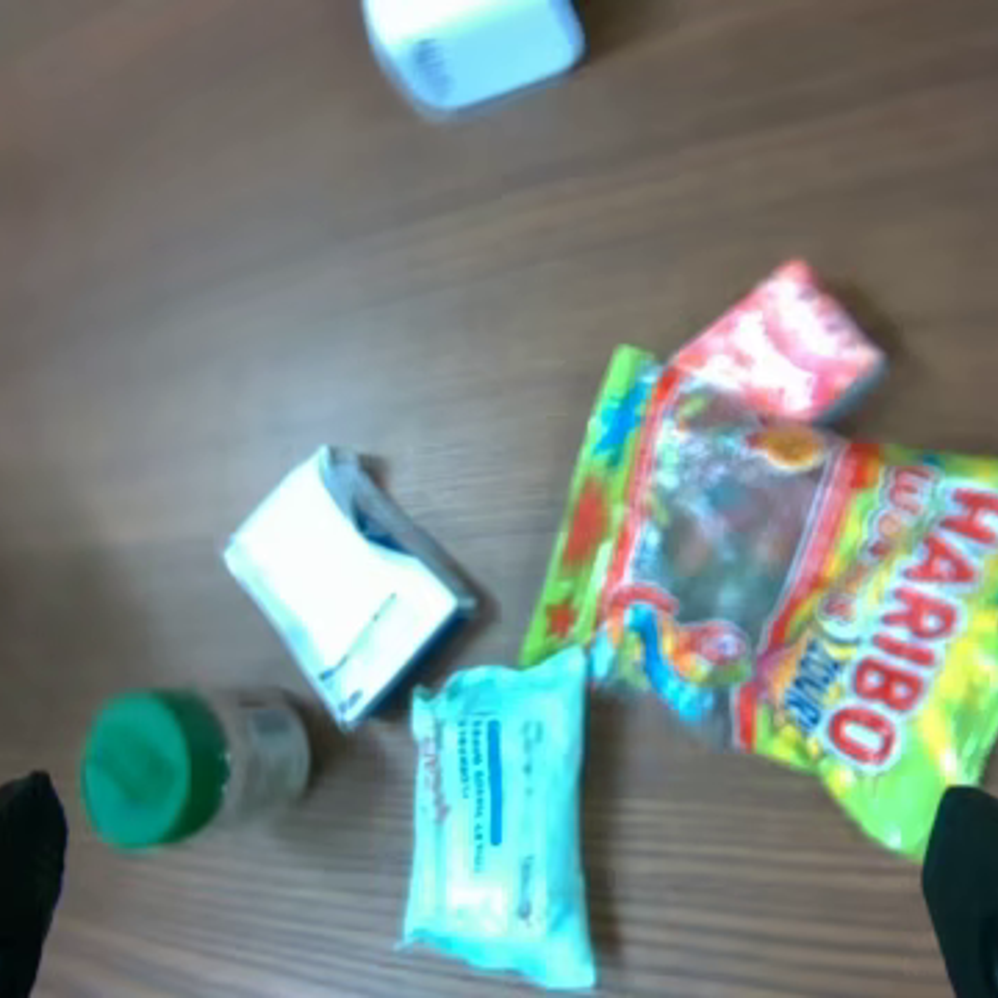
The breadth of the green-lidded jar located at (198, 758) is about 6 cm.
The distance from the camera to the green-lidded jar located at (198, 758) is 37 cm.
